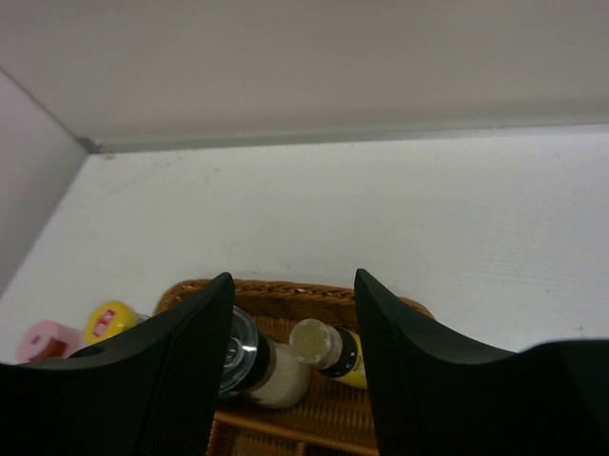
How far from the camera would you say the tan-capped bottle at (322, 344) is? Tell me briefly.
The camera is separated from the tan-capped bottle at (322, 344) by 233 mm.

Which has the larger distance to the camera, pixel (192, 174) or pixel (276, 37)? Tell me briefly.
Depth comparison of pixel (192, 174) and pixel (276, 37): the farther is pixel (192, 174).

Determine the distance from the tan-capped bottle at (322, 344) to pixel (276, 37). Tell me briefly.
The Euclidean distance from the tan-capped bottle at (322, 344) to pixel (276, 37) measures 385 mm.

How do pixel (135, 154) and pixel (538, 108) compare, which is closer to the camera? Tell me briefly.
Depth-wise, of pixel (135, 154) and pixel (538, 108), the nearer is pixel (538, 108).

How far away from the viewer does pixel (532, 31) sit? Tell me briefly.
Pixel (532, 31) sits 383 mm from the camera.

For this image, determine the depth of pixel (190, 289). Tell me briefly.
Relative to the camera, pixel (190, 289) sits at a depth of 407 mm.

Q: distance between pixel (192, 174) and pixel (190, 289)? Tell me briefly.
The real-world distance between pixel (192, 174) and pixel (190, 289) is approximately 250 mm.

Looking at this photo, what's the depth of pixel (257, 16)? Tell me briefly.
The distance between the lens and pixel (257, 16) is 437 mm.

